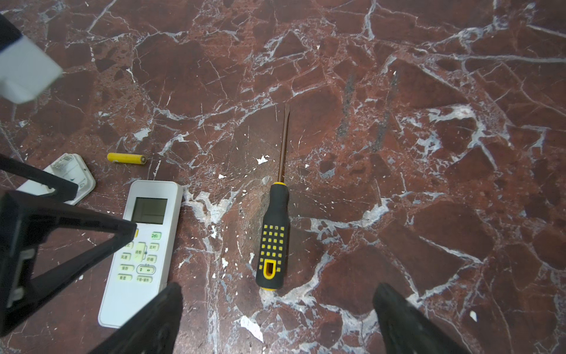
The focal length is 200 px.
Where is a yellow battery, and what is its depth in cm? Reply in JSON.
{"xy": [115, 157], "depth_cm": 23.6}
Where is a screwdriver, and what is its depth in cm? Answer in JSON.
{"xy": [274, 234], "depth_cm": 18.6}
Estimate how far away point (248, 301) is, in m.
0.196
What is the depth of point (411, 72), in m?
0.249
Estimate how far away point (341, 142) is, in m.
0.231
